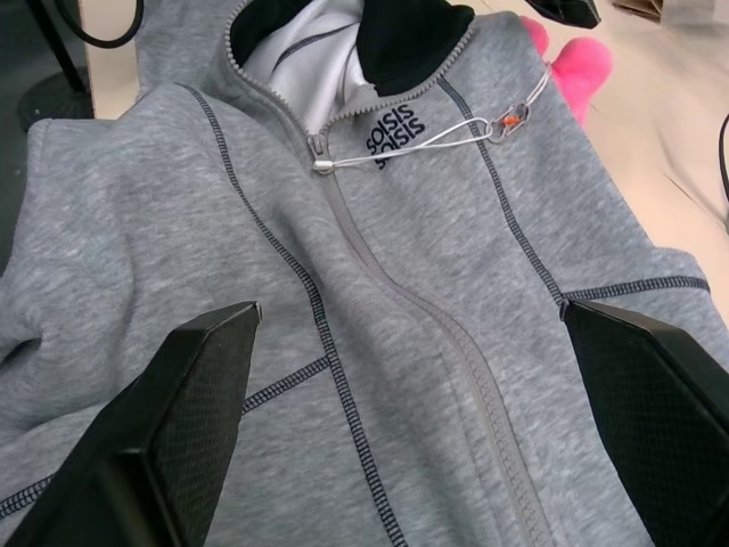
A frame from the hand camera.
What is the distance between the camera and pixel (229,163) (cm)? 22.2 centimetres
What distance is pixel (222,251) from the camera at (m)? 0.202 metres
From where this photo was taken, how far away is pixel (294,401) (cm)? 18.3 centimetres
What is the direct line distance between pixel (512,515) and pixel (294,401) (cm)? 9.1 centimetres
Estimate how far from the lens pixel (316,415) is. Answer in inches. 7.1 inches
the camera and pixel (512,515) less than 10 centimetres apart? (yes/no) no
